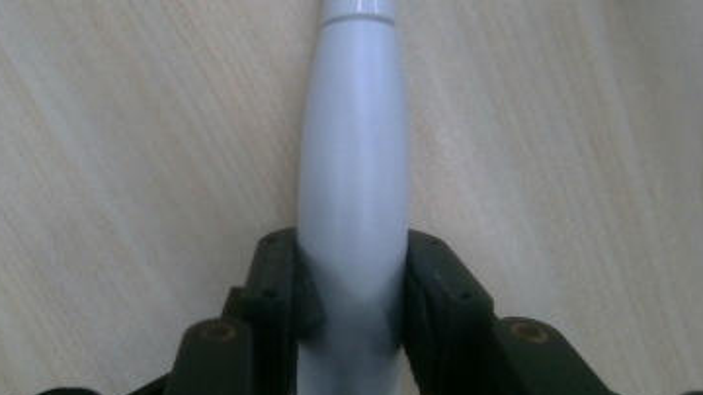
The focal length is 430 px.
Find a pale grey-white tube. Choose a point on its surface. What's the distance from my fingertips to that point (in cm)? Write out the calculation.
Where the fingertips would meet: at (341, 259), depth: about 11.2 cm
Pale grey-white tube: at (356, 131), depth: about 7.9 cm
Ahead = object depth - fingertip depth = 7.9 - 11.2 = -3.3 cm
Right of the fingertips: about 0.0 cm
Down from the fingertips: about -2.6 cm
Total distance = sqrt(ahead^2 + right^2 + down^2) = sqrt((-3.3)^2 + 0.0^2 + (-2.6)^2) = 4.2 cm
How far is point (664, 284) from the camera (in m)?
0.118
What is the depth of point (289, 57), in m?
0.103
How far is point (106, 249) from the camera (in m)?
0.110
